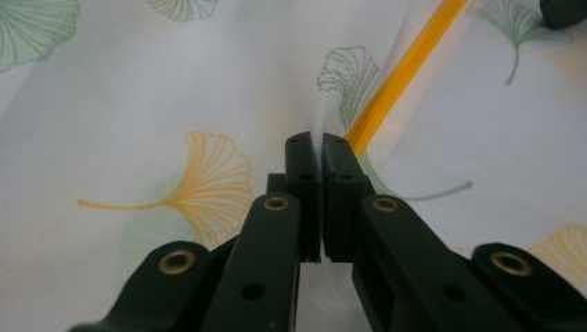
From where the camera stands, is the point at 375,215 or the point at 255,154 closer?
The point at 375,215
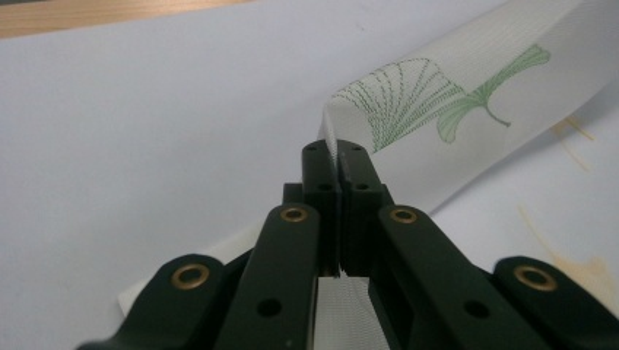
From where the camera stands, is the point at 540,203 or the point at 48,222 closer?
The point at 48,222
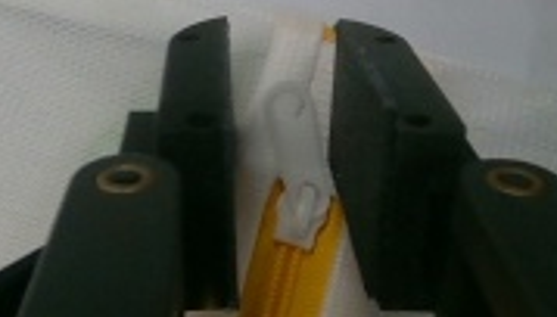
From where the camera stands, is the point at 462,41 or the point at 374,57 closer?
The point at 374,57
